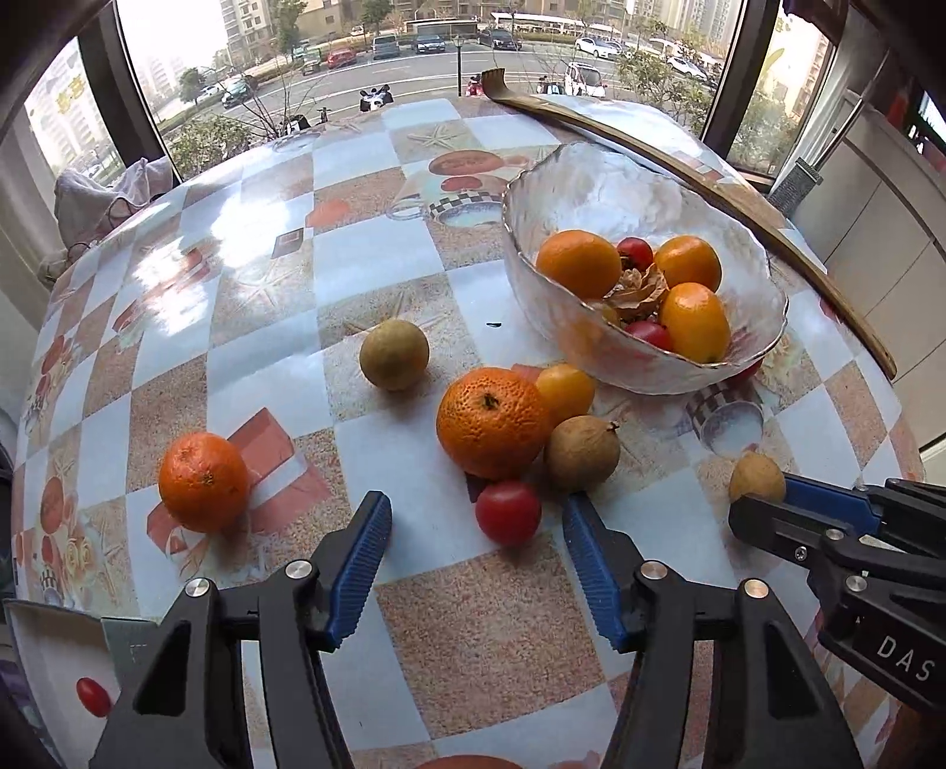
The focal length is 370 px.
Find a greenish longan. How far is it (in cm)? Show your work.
Position in the image: (395, 354)
Opposite edges: (386, 391), (402, 319)
Span in the image = √((402 - 386)² + (391 - 319)²) = 74 px
Actual span ≈ 2.7 cm
Distance = focal length × actual span / span in the image = 370 × 2.7 / 74 = 13.5 cm
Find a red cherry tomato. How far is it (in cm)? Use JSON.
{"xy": [509, 512], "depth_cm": 10.7}
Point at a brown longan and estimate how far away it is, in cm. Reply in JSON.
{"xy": [583, 453], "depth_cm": 10.9}
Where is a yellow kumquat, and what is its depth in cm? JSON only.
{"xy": [565, 391], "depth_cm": 12.3}
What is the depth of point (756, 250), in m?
0.123
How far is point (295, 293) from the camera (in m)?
0.166
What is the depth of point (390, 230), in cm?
18.5
